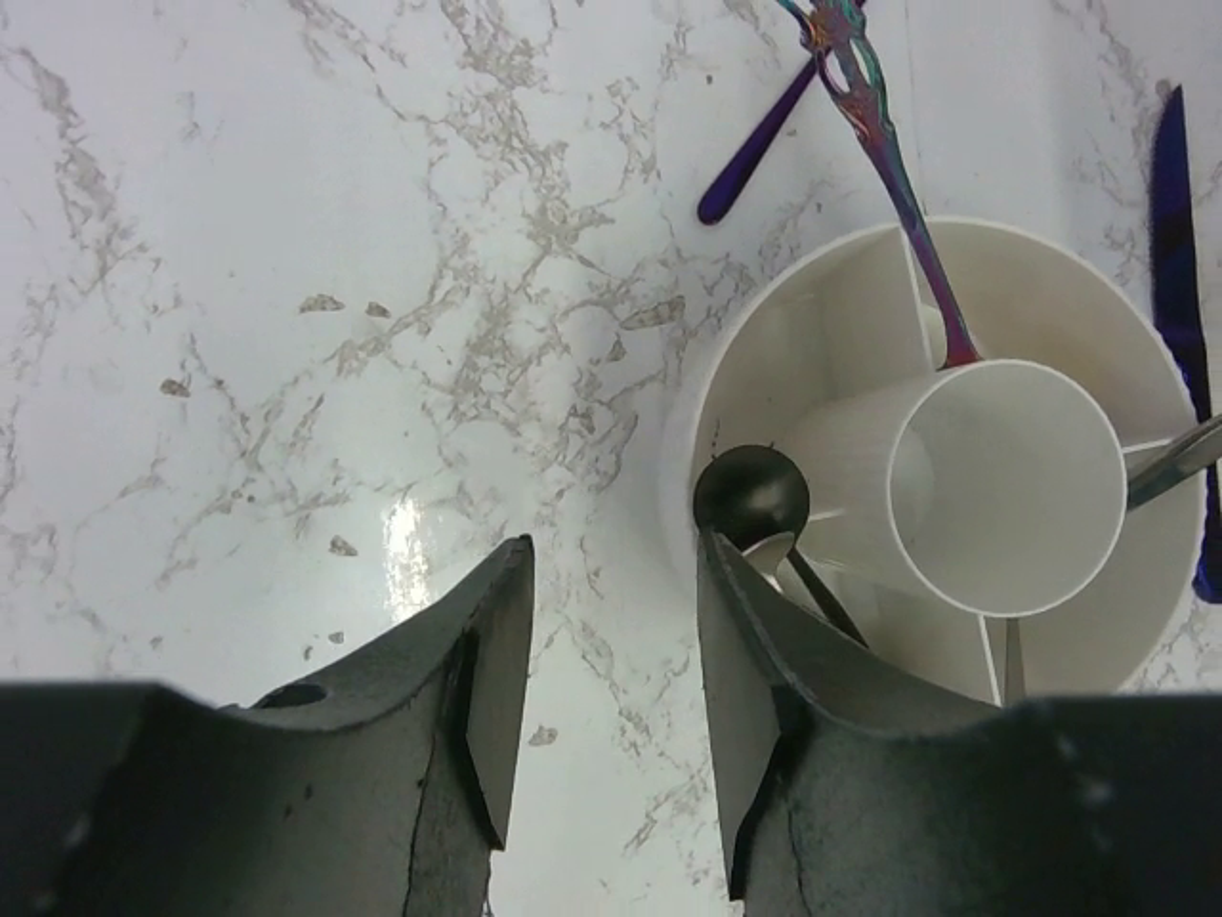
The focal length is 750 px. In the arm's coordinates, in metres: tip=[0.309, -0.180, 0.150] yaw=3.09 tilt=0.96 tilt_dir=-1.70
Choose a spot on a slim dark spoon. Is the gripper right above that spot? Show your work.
Slim dark spoon: at (753, 495)
Going straight down, the gripper lands at: (583, 536)
Offset right in the picture: about 0.039 m
Offset up in the picture: about 0.012 m
Picture right, in the arm's axes = (cos(yaw), sin(yaw)) = (cos(3.09), sin(3.09)) = (-0.999, 0.052)
Picture up, in the arm's axes = (-sin(yaw), cos(yaw)) = (-0.052, -0.999)
Move = offset right * picture right + offset up * picture up = 0.039 * (-0.999, 0.052) + 0.012 * (-0.052, -0.999) = (-0.040, -0.010) m
Goal = tip + move = (0.309, -0.180) + (-0.040, -0.010) = (0.269, -0.190) m
Length of the move = sqrt((-0.040)^2 + (-0.010)^2) = 0.041 m
Lined up (within 0.02 m)? 0.041 >= 0.02, so no
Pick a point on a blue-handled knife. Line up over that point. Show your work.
Blue-handled knife: at (1173, 237)
Going straight down, the gripper lands at: (583, 536)
Offset right in the picture: about 0.247 m
Offset up in the picture: about 0.121 m
Picture right, in the arm's axes = (cos(yaw), sin(yaw)) = (cos(3.09), sin(3.09)) = (-0.999, 0.052)
Picture up, in the arm's axes = (-sin(yaw), cos(yaw)) = (-0.052, -0.999)
Move = offset right * picture right + offset up * picture up = 0.247 * (-0.999, 0.052) + 0.121 * (-0.052, -0.999) = (-0.253, -0.108) m
Goal = tip + move = (0.309, -0.180) + (-0.253, -0.108) = (0.056, -0.288) m
Length of the move = sqrt((-0.253)^2 + (-0.108)^2) = 0.275 m
Lined up before the move (within 0.02 m)? 0.275 >= 0.02, so no
